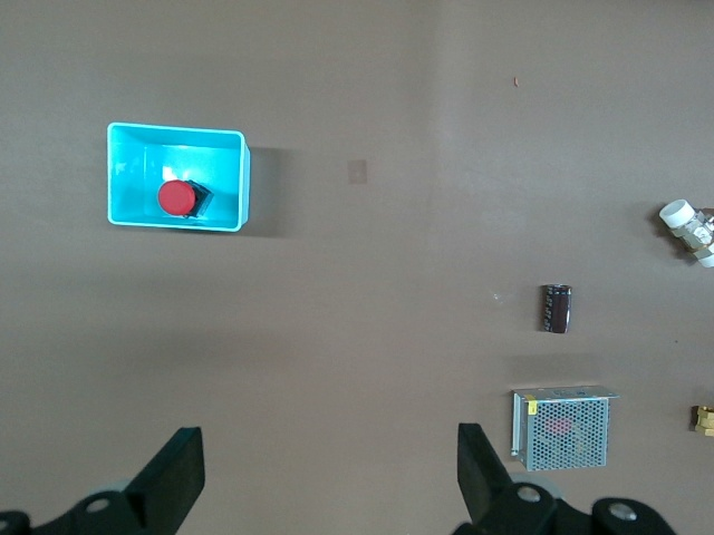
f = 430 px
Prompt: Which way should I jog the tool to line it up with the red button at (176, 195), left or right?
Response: left

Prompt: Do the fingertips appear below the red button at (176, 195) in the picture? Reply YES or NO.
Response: YES

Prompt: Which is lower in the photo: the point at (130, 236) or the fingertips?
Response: the fingertips

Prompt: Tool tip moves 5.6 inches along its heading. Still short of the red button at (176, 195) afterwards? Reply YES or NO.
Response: YES

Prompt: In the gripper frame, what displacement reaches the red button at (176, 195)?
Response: left: 7.3 inches, up: 4.6 inches and forward: 12.1 inches

